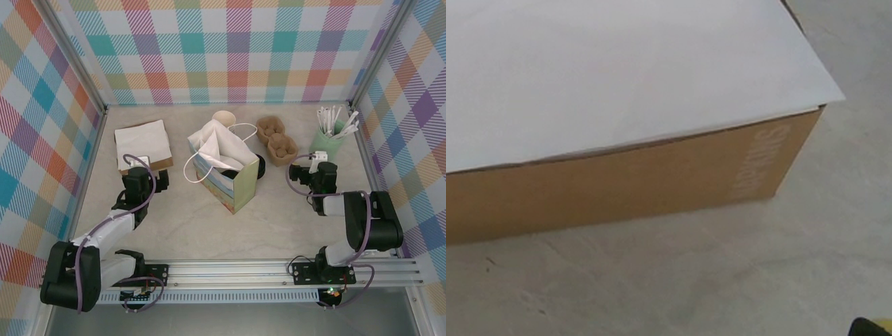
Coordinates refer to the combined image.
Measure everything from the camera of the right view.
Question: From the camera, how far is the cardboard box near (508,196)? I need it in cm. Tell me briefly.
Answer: From where the picture was taken, the cardboard box near (508,196) is about 17.0 cm away.

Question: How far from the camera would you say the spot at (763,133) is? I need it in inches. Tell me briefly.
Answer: Measured from the camera, the spot at (763,133) is 6.9 in away.

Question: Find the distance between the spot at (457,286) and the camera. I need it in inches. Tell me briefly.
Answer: The range from the camera to the spot at (457,286) is 7.4 in.

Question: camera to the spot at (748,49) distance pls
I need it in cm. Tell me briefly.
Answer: The spot at (748,49) lies at roughly 18.1 cm from the camera.

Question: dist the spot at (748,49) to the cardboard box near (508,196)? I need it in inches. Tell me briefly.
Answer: distance from the spot at (748,49) to the cardboard box near (508,196) is roughly 3.7 in

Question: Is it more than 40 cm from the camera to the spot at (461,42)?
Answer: No.

